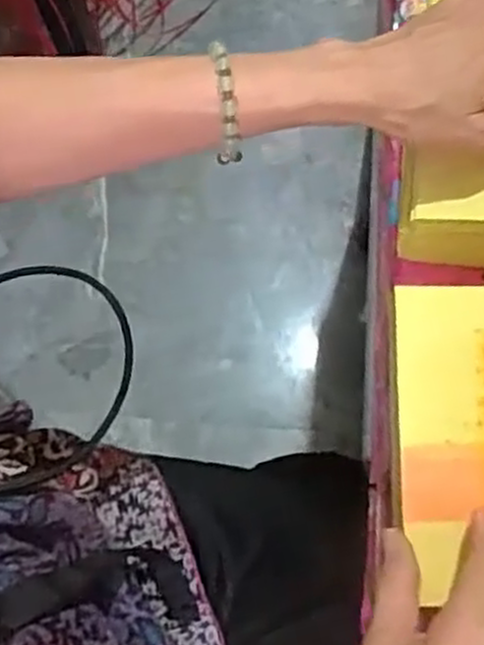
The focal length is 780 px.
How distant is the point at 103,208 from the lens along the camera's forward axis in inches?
50.58

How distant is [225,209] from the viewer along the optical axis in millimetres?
1276

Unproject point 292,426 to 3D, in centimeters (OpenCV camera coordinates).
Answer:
(7.7, 15.0, 119.4)

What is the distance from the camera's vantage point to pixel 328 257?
1255mm

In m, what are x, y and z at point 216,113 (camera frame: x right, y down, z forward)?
(-0.012, -0.100, 0.366)

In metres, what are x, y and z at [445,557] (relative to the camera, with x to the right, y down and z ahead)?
(0.100, 0.113, 0.393)

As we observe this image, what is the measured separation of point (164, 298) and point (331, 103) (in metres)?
0.910

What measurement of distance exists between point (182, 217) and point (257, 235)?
0.126 meters

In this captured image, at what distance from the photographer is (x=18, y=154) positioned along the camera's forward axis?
1.151 feet

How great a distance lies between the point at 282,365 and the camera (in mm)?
1225

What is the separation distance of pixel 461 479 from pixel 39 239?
0.969m

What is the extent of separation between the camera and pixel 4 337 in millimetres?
1274

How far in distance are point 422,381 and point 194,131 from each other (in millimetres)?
177

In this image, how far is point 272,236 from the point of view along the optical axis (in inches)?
49.85

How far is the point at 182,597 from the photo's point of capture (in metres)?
0.580

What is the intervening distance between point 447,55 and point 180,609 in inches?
16.20

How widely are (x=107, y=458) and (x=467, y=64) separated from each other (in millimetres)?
386

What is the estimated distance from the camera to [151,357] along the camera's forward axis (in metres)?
1.241
